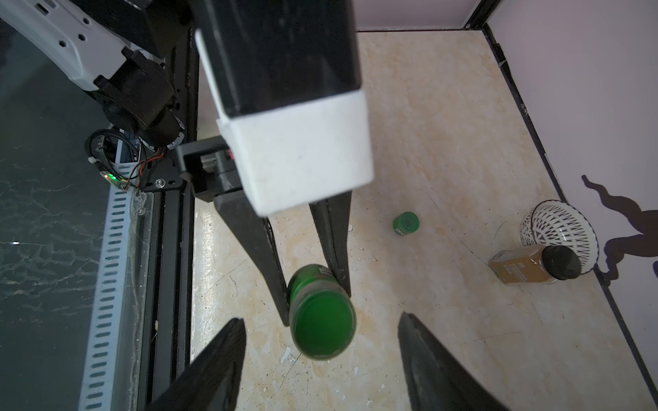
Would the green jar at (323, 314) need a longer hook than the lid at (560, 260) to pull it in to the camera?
No
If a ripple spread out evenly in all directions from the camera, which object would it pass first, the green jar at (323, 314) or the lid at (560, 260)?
The green jar
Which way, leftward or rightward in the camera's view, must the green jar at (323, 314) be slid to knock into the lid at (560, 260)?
Rightward
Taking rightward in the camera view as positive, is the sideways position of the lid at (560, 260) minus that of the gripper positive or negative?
Positive
